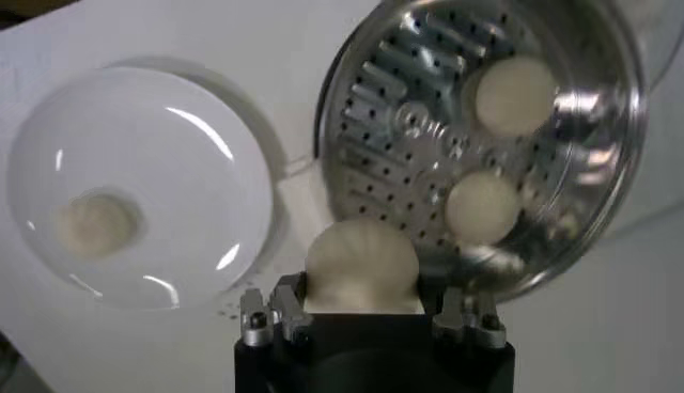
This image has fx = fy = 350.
### please estimate depth for point (354, 330)
I need it in centimeters.
15.4

### If you measured straight from point (131, 90) to point (64, 169) with a ruler, what would you get? I need it in centimeters.
13.8

### Depth estimate for point (64, 169), please. I need it in centimeters.
44.5

### Estimate depth: point (294, 193). I need it in centimeters.
50.0

### For the log: distance between point (621, 345) and point (294, 193)? I need it in centimeters.
65.1

### Kindly provide the distance between point (63, 305) and point (501, 52). I need it in centimeters.
64.7

### Camera distance of point (63, 305)? I need it in centimeters.
49.2

